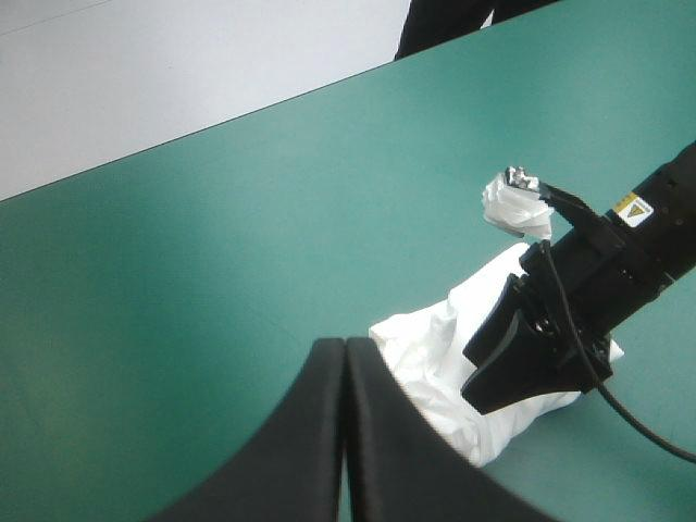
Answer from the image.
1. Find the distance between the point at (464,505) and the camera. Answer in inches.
2.4
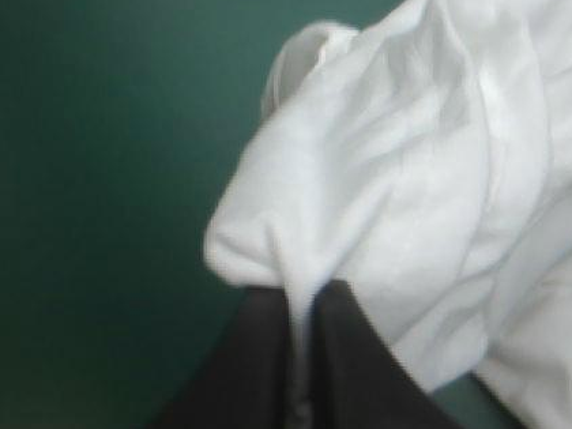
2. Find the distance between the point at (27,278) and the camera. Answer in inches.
15.7
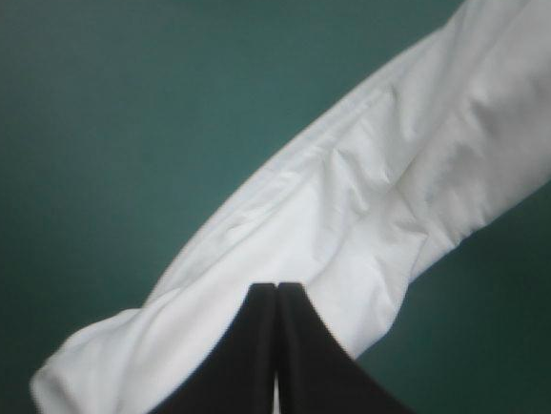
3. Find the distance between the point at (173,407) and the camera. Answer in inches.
2.7
